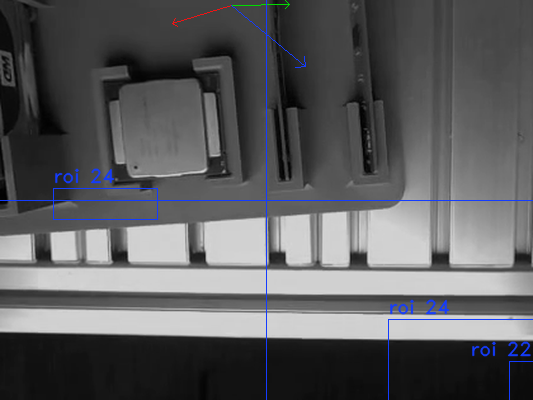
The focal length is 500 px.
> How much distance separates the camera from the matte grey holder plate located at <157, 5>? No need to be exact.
Around 23 centimeters
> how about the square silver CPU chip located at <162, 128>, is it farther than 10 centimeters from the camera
Yes
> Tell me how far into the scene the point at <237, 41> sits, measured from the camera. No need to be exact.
Around 23 centimeters
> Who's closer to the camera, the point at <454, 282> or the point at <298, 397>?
The point at <454, 282>
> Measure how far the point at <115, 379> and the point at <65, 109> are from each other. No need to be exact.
Around 114 centimeters
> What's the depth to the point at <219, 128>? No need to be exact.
Around 23 centimeters
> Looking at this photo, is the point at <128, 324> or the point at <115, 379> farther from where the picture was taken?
The point at <115, 379>
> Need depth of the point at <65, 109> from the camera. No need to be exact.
Around 25 centimeters
